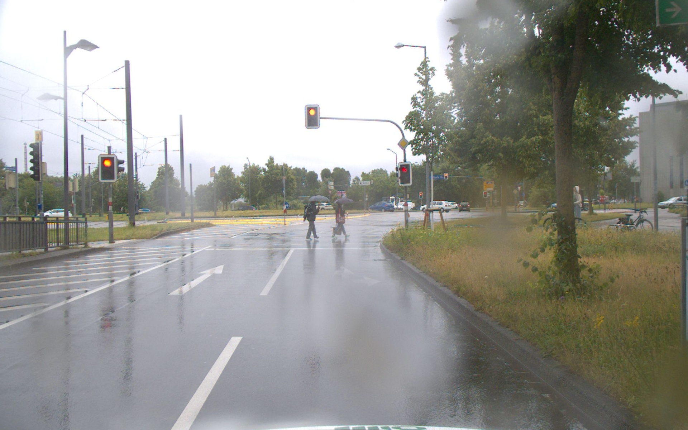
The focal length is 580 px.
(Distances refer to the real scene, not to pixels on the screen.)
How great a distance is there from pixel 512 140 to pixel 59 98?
24506 millimetres

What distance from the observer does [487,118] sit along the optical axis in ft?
104

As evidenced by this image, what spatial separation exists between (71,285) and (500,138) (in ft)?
87.8

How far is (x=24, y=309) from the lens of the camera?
8484 millimetres

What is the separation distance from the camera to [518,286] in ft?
29.2

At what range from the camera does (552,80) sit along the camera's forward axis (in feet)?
27.6

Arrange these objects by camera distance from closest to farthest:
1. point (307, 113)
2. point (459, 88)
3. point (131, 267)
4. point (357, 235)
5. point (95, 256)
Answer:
1. point (131, 267)
2. point (95, 256)
3. point (307, 113)
4. point (459, 88)
5. point (357, 235)

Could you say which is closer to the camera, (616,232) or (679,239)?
(679,239)

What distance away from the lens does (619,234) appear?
17.0 m

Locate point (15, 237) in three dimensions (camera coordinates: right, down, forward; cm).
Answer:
(-843, 62, 1460)

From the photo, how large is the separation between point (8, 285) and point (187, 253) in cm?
709

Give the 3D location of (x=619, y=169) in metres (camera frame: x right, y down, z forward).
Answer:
(22.11, -3.25, 47.37)

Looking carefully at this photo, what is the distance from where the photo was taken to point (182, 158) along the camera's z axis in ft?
167

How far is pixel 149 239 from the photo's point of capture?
24184mm

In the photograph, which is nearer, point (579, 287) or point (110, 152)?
point (579, 287)

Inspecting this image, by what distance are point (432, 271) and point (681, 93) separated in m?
5.38

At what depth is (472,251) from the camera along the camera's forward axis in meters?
13.8

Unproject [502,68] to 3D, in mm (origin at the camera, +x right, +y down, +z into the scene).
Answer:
(2512, -2250, 9538)

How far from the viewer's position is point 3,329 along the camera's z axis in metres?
7.19

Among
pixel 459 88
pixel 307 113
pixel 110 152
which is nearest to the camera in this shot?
pixel 110 152

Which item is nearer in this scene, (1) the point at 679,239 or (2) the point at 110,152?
(1) the point at 679,239

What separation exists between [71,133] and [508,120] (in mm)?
21782

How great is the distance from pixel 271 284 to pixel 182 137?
140 feet
